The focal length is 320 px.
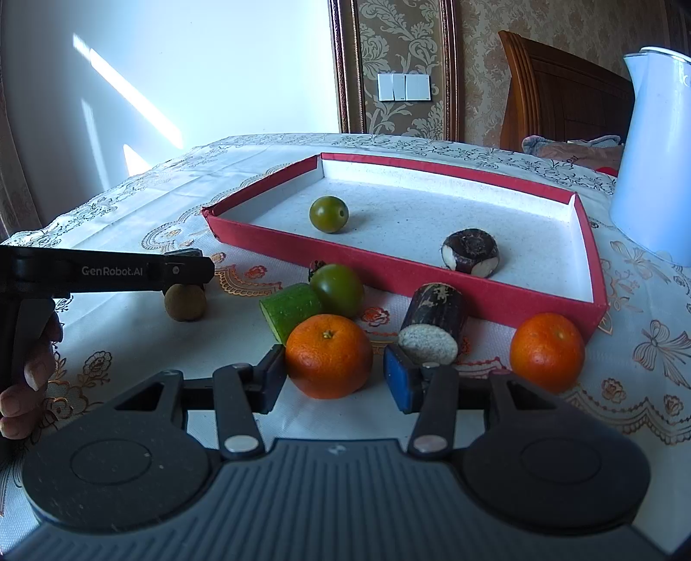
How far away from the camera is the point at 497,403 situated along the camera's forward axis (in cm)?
6.6

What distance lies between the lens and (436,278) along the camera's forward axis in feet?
0.589

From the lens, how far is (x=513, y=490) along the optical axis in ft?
0.129

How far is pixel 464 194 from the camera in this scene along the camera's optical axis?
324mm

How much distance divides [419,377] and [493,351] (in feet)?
0.303

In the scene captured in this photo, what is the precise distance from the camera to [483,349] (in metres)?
0.166

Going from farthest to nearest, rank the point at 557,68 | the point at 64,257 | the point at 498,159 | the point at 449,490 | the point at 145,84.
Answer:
the point at 557,68, the point at 145,84, the point at 498,159, the point at 64,257, the point at 449,490

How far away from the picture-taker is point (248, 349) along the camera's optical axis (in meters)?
0.184

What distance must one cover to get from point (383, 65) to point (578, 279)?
890mm

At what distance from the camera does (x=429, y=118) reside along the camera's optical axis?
0.942 m

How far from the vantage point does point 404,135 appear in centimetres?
96.0

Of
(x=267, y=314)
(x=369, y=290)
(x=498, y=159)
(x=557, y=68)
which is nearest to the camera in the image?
(x=267, y=314)

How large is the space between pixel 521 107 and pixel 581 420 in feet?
3.974

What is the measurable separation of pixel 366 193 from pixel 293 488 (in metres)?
0.340

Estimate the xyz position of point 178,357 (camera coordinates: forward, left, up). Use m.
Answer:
(0.179, 0.099, -0.053)

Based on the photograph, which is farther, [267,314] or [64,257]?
[267,314]

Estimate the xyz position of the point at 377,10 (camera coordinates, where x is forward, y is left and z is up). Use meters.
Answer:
(0.717, -0.121, 0.782)

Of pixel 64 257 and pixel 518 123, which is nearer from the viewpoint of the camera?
pixel 64 257

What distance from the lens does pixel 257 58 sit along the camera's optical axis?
79.1 centimetres

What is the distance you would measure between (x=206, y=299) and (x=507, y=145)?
1.198m

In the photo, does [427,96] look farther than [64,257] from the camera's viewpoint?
Yes

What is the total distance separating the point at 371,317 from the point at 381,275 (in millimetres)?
28

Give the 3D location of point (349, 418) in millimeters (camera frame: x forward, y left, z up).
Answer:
(141, -6, -69)
